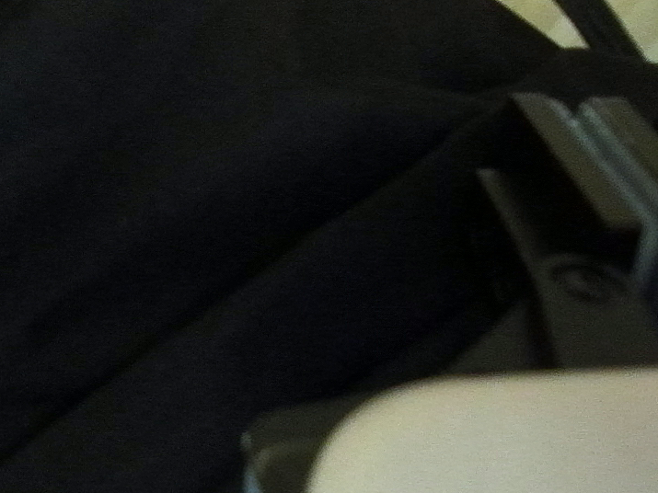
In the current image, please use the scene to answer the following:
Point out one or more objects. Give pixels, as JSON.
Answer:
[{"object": "backpack", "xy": [57, 225]}]

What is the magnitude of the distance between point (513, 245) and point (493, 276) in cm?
1.2

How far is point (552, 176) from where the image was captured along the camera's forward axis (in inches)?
5.98

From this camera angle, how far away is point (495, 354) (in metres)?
0.121

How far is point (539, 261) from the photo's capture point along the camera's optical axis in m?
0.134

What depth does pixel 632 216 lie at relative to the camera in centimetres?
13.7

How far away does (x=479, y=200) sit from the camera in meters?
0.163

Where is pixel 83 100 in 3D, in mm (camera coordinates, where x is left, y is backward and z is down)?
(46, -175, -27)

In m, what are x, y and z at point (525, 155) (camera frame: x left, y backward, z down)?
(-0.031, -0.162, -0.015)

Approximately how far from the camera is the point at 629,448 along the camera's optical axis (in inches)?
3.46

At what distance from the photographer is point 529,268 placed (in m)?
0.135

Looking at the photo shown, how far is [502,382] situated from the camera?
3.84 inches
